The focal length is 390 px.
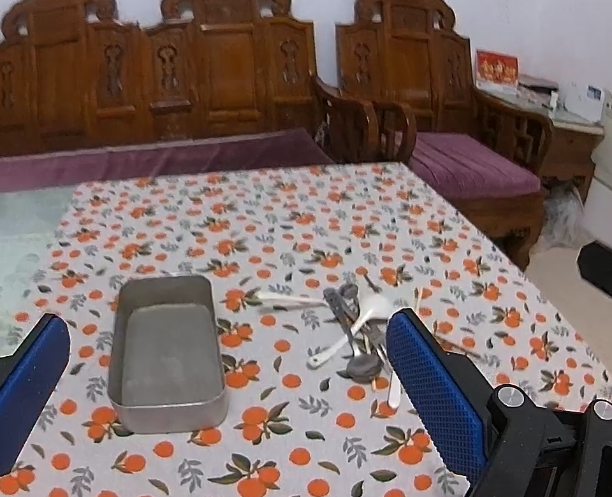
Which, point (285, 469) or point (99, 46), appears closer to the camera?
point (285, 469)

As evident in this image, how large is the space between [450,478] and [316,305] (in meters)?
0.31

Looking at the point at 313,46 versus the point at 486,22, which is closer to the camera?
the point at 313,46

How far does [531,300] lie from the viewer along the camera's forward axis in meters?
0.59

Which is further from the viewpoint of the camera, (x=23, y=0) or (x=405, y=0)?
(x=405, y=0)

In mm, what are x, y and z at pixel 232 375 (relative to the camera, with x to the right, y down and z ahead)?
(-82, 152, 443)

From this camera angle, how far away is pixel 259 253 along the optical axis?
0.65 meters

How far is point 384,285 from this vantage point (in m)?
0.61

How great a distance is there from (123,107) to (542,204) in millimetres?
1693

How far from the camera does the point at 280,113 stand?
1496 mm

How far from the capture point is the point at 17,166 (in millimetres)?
1150

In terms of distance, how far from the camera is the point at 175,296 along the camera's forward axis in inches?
20.28

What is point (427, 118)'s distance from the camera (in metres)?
1.67

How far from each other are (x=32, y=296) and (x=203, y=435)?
0.35 m

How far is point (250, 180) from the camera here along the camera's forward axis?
2.917ft

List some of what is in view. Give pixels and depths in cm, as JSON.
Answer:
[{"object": "rectangular metal tin", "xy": [167, 355], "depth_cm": 44.9}, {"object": "orange-patterned tablecloth", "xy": [273, 466], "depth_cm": 35.1}]

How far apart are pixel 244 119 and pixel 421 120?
804 mm

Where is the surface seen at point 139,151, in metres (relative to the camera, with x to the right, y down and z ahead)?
(-0.599, -0.350, 1.297)
